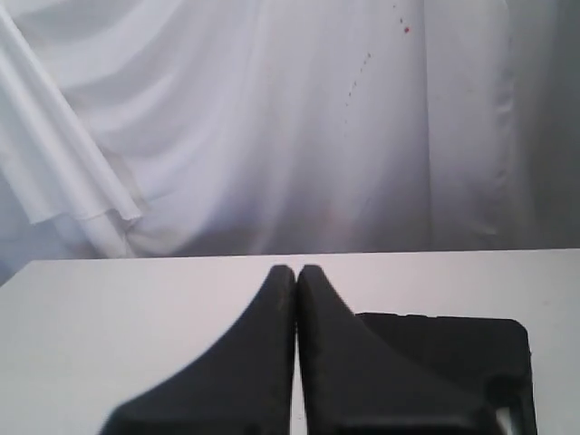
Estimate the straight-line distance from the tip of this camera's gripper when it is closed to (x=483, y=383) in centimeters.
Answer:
44.8

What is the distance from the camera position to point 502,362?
498mm

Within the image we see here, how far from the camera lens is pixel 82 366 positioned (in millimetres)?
740

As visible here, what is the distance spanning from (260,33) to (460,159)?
42.5 cm

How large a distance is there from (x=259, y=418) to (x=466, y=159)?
834mm

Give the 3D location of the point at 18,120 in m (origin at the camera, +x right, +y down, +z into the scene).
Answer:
(-0.587, -0.171, 0.980)

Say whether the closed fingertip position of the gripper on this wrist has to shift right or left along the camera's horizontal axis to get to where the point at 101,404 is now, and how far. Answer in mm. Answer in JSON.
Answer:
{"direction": "left", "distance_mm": 276}

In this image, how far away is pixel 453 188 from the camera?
2.797ft

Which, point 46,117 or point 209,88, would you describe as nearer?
point 209,88

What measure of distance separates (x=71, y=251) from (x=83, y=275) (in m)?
0.260

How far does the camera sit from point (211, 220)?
1045mm

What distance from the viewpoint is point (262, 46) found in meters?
0.807

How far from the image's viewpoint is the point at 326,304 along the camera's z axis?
0.093 m

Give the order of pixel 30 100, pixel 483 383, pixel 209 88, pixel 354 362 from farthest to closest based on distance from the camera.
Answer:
1. pixel 30 100
2. pixel 209 88
3. pixel 483 383
4. pixel 354 362

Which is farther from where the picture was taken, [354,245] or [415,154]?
[354,245]

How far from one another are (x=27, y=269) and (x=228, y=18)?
764mm

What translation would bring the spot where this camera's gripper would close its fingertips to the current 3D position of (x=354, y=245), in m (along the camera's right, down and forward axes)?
(0.144, 0.068, 0.867)

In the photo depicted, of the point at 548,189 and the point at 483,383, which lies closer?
the point at 483,383

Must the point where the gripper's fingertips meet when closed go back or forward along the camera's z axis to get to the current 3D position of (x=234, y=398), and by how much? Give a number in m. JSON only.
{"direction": "back", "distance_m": 0.062}

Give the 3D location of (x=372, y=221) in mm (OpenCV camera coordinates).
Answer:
(176, 48, 945)

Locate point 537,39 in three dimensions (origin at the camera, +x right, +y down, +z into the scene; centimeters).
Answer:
(38.5, -24.7, 69.7)

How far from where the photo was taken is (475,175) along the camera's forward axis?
823 mm

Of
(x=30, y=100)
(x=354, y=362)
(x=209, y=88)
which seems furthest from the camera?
(x=30, y=100)

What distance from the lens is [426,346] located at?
54.2cm

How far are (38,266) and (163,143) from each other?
44.1 cm

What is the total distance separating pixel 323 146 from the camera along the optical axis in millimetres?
886

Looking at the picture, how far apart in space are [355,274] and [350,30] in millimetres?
415
